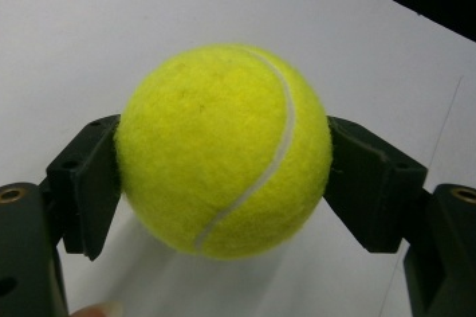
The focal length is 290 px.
**What is the depth value of the tennis ball @ (223, 139)? (in inches) Roughly is fine. Answer in JSON.**
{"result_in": 3}

**Before the grasp: does the tennis ball @ (223, 139) fit within a 1.3 inches grip aperture? Answer in JSON.**
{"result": false}

